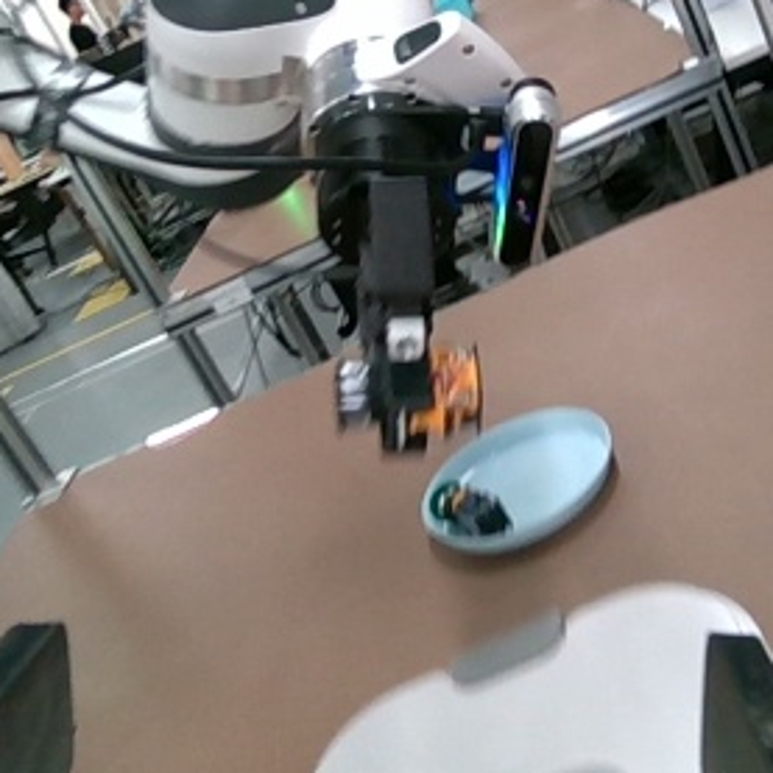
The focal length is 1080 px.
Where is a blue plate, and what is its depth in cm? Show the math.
Position in the image: (531, 473)
Endpoints: (426, 528), (609, 437)
Apparent span = sqrt((609 - 426)**2 + (528 - 437)**2) = 204 px
Actual span ~ 18.5 cm
Depth = focal length * actual span / apparent span = 1080 * 18.5 / 204 = 97.9 cm
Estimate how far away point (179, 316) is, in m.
2.167
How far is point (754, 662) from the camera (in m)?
0.136
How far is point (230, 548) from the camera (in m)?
1.152
